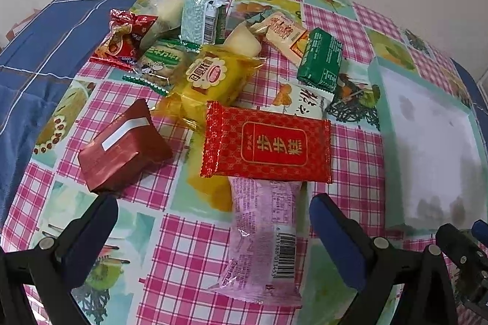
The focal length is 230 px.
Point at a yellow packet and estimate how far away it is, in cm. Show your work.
Pixel: (218, 74)
Edges: (187, 69), (231, 103)
Span in pixels = sqrt((231 - 187)^2 + (103 - 69)^2) = 56 px
True span: about 5.1 cm
Depth = focal length * true span / span in pixels = 230 * 5.1 / 56 = 20.9 cm
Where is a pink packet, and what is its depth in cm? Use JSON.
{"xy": [259, 273], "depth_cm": 12.0}
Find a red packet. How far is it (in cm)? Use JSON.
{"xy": [112, 160], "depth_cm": 16.5}
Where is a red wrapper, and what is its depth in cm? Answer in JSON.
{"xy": [251, 144], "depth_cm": 17.3}
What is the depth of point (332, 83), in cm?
22.2
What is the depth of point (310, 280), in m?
0.144
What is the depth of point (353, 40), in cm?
29.8
